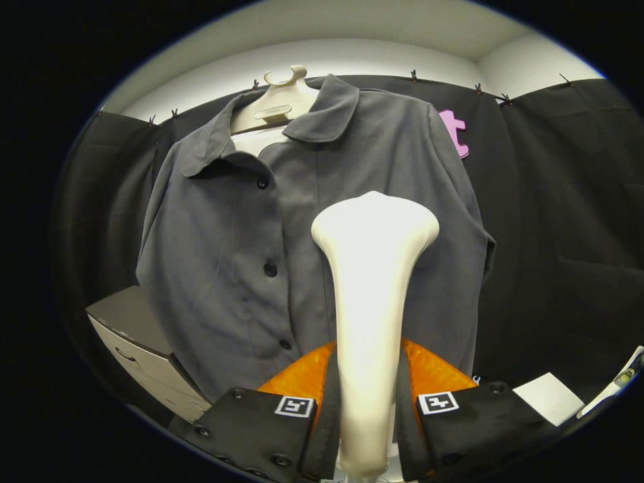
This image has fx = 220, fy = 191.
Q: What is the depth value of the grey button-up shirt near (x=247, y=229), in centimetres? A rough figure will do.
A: 23
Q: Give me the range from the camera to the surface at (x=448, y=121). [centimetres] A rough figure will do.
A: 79
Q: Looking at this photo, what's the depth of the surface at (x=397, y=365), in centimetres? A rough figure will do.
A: 10
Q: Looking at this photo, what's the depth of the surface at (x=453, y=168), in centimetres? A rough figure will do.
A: 18
